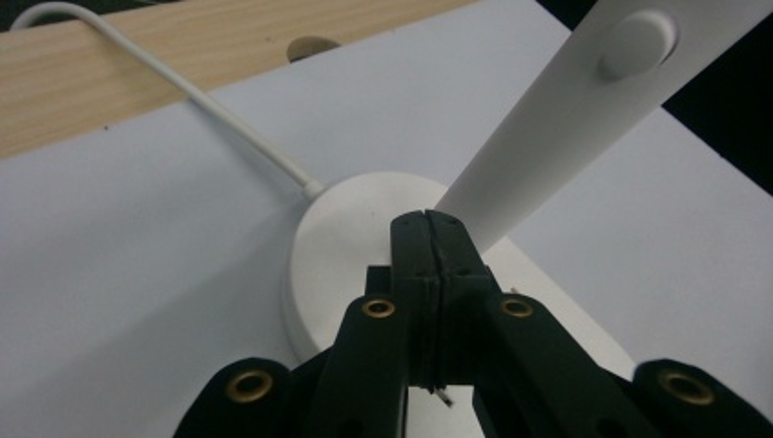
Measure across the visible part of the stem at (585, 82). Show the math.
Physical size ~ 2.1 cm
Edge pixels: (559, 51), (626, 131)
Size in the image = sqrt((626 - 559)**2 + (131 - 51)**2) = 104 px
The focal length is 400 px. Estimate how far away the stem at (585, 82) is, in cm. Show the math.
Distance from the camera = focal length * physical size / size in the image = 400 * 2.1 / 104 = 8.1 cm
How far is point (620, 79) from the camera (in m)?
0.068
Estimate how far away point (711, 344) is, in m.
0.234
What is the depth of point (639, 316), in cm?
22.6
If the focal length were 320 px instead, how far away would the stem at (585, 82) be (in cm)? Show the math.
Distance from the camera = focal length * physical size / size in the image = 320 * 2.1 / 104 = 6.5 cm
